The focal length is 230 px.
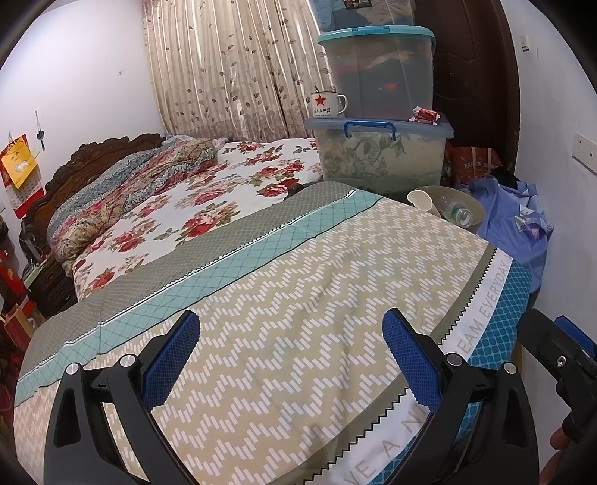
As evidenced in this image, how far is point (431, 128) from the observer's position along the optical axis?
18.29 inches

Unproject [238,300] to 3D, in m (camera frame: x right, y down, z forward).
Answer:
(-0.081, 0.073, 0.331)

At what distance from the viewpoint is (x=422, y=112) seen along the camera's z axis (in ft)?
1.517

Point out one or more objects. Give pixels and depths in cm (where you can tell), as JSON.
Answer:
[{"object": "bed", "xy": [298, 291], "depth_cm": 32.4}, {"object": "beige bin", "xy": [474, 208], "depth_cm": 46.3}, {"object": "top storage box", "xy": [363, 13]}]

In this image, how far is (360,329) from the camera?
0.257m

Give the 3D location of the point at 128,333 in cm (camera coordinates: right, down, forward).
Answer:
(-27.6, 13.8, 29.5)

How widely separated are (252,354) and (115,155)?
2317 millimetres

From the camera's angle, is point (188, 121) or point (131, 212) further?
point (188, 121)

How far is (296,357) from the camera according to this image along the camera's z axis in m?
0.240

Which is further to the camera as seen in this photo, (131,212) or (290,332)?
(131,212)

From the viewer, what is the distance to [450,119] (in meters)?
0.926

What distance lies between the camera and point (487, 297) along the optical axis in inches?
9.48

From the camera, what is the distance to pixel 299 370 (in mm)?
227

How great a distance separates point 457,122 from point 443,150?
79.7cm

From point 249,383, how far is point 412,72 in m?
0.792

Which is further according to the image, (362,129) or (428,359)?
(362,129)

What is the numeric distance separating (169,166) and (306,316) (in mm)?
1508

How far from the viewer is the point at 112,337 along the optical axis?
287 mm
